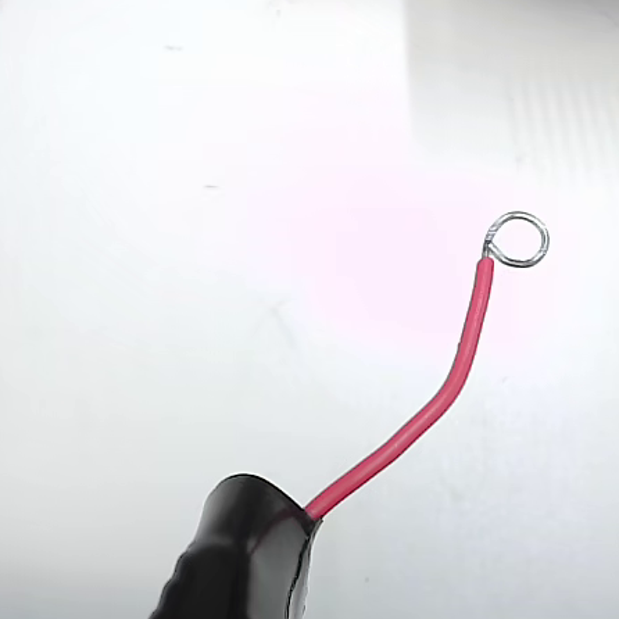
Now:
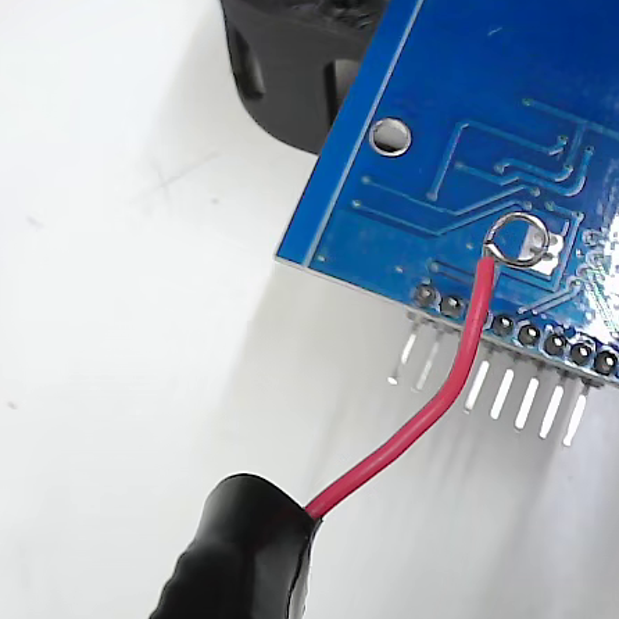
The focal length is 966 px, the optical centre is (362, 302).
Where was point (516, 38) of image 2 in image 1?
out of view
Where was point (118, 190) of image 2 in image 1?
[240, 6]
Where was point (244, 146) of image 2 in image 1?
out of view
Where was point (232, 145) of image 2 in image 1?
out of view
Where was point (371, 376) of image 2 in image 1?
[518, 73]
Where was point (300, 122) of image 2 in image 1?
out of view
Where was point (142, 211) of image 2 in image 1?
[269, 14]
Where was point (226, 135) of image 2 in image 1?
out of view
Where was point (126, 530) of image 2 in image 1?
[363, 243]
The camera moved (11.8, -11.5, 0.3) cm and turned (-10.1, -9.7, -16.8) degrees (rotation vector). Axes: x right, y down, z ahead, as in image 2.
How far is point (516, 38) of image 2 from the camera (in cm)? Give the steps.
Same point in image 1: out of view, so can't triangulate
Depth by eye ≈ 19.3 cm
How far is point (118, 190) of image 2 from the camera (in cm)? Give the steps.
Same point in image 1: (240, 6)
Lens distortion: too large to triangulate
Depth by eye ≈ 27.4 cm
